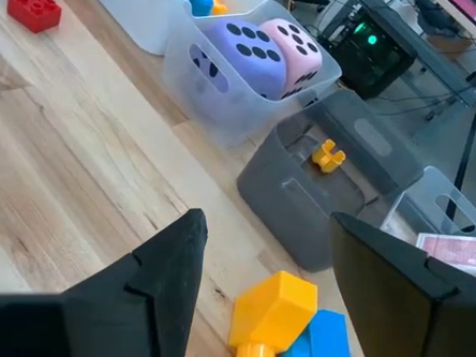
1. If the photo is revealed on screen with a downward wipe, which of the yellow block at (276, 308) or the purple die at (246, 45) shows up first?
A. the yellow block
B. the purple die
B
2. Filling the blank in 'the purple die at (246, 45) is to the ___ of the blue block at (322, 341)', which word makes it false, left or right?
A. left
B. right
B
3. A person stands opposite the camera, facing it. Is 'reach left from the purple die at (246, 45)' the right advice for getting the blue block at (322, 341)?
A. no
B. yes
B
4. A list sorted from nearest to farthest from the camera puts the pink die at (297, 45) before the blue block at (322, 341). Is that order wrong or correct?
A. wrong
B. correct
A
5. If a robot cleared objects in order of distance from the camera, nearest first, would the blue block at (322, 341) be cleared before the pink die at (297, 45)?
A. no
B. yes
B
